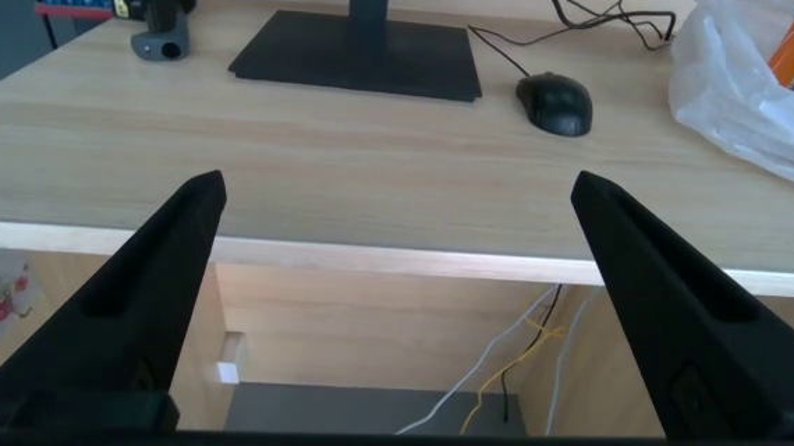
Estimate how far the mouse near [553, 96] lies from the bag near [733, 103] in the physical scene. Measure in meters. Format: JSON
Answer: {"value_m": 0.132}
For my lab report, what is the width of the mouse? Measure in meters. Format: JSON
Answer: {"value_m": 0.064}
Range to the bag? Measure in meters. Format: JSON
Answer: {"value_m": 0.354}
